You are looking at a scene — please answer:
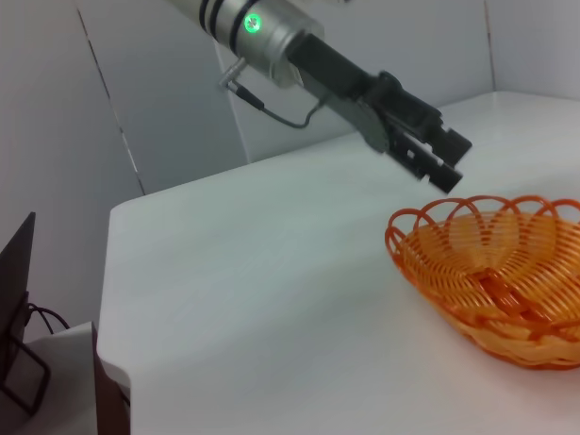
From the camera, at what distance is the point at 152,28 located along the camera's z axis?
1038 millimetres

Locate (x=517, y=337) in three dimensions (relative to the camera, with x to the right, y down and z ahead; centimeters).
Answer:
(10.5, 5.5, 26.3)

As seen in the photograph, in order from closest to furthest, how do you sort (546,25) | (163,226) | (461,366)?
1. (461,366)
2. (163,226)
3. (546,25)

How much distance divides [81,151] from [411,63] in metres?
0.64

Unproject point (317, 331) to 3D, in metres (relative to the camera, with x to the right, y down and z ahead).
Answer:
(0.018, 0.074, 0.372)

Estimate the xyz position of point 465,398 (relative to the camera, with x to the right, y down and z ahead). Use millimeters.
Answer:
(87, 90, 285)

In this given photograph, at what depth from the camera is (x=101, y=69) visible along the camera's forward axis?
1.04m

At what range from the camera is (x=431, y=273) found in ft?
1.22

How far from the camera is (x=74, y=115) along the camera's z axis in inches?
42.33

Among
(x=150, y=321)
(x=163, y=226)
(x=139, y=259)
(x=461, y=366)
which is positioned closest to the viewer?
(x=461, y=366)

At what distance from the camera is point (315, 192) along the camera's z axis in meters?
0.63

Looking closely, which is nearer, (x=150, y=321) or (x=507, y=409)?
(x=507, y=409)

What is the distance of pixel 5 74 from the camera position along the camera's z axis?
3.380 feet

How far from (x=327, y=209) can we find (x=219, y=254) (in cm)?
12.1

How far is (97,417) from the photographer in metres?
0.70

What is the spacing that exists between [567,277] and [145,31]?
90.1cm

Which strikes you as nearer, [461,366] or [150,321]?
[461,366]

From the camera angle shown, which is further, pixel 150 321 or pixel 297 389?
pixel 150 321

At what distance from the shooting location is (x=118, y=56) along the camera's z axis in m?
1.04

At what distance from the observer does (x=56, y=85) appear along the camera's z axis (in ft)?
3.45

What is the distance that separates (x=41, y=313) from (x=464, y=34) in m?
0.83

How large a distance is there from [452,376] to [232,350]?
0.473 ft

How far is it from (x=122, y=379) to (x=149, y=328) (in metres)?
0.05
